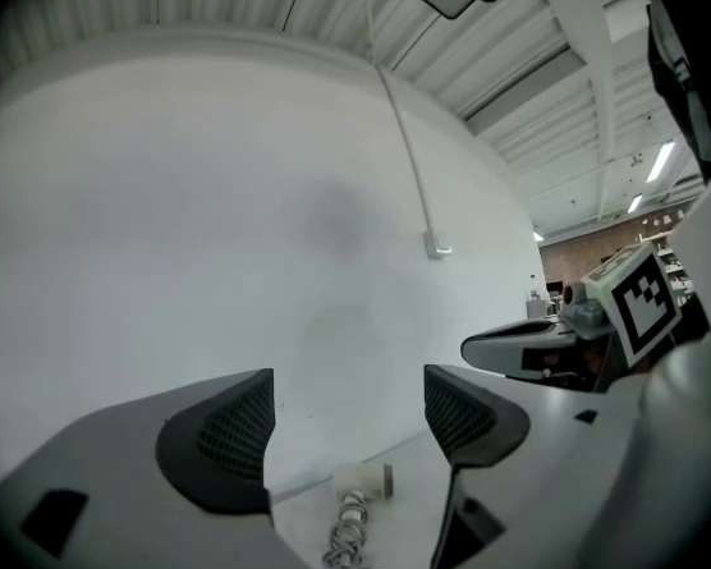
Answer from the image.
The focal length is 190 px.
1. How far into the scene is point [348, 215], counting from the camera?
Roughly 46.8cm.
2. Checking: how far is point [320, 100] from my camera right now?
Roughly 48.5cm.
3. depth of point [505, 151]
Roughly 143.9cm.
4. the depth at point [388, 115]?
Roughly 63.4cm.
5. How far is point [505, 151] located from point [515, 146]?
Roughly 12.9cm.
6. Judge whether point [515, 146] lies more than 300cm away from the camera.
No.
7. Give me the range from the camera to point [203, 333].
Roughly 29.2cm.
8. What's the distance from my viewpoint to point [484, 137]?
Roughly 118.3cm.
